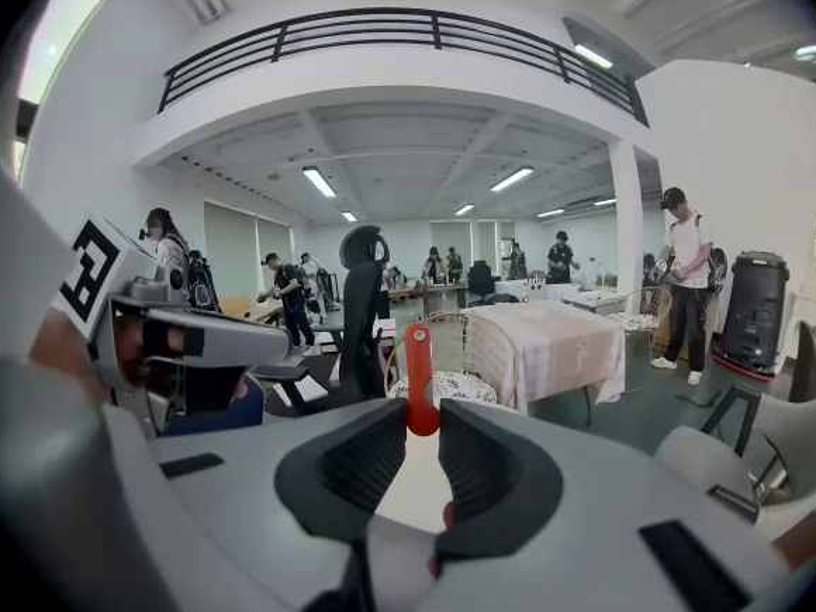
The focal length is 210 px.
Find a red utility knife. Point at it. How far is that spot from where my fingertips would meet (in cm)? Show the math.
Where the fingertips would meet: at (414, 396), depth ~ 10.7 cm
Red utility knife: at (422, 381), depth ~ 8.6 cm
Forward = object depth - fingertip depth = 8.6 - 10.7 = -2.1 cm
Right of the fingertips ~ 0.5 cm
Down from the fingertips ~ -1.7 cm
Straight-line distance = sqrt(forward**2 + right**2 + down**2) = sqrt((-2.1)**2 + 0.5**2 + (-1.7)**2) = 2.7 cm
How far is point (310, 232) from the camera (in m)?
4.841
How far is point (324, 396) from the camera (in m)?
0.824
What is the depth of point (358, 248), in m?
0.780
